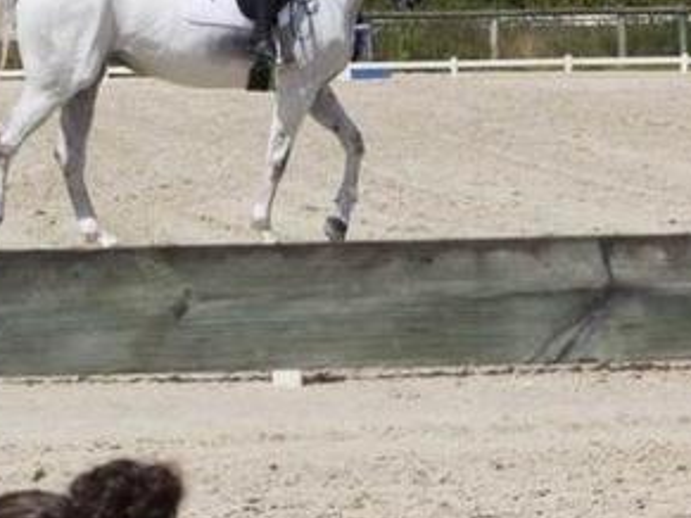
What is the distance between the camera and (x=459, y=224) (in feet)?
55.3

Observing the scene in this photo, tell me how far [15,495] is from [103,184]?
58.4 feet

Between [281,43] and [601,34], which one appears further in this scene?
[601,34]

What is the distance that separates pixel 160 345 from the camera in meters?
4.63

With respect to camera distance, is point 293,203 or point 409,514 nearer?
point 409,514

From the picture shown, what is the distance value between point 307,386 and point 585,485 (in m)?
2.32

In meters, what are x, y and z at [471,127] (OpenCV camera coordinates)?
(1.13, -1.19, 29.07)

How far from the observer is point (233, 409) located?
10.7 meters

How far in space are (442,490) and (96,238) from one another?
17.6 ft

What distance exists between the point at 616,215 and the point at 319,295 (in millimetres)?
13021

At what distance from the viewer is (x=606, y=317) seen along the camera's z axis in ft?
15.7

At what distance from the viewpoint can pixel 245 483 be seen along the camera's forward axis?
30.2 ft

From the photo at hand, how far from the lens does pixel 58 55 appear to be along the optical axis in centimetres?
1472

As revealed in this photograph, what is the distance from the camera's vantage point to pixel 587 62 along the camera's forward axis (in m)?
51.1

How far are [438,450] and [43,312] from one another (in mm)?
5306

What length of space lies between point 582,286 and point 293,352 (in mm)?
448

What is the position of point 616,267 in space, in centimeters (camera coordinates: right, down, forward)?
(40, 1, 480)

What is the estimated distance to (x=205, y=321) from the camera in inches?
183

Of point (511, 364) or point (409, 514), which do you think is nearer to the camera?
point (511, 364)

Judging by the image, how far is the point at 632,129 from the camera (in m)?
27.9

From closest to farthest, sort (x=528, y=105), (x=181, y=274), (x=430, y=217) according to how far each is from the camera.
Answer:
(x=181, y=274) → (x=430, y=217) → (x=528, y=105)

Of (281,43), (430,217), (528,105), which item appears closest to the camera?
(281,43)

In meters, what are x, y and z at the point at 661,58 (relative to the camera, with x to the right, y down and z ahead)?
(5.04, -3.21, 51.77)
